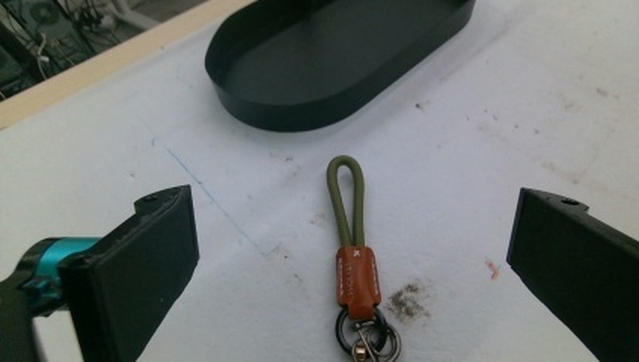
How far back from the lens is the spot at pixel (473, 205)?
About 0.21 meters
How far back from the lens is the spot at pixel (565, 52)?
About 0.29 meters
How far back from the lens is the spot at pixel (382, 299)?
About 0.19 meters
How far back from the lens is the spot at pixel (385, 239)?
About 0.21 meters
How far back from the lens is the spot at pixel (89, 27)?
About 1.63 meters
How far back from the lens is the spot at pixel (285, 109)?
About 0.24 meters
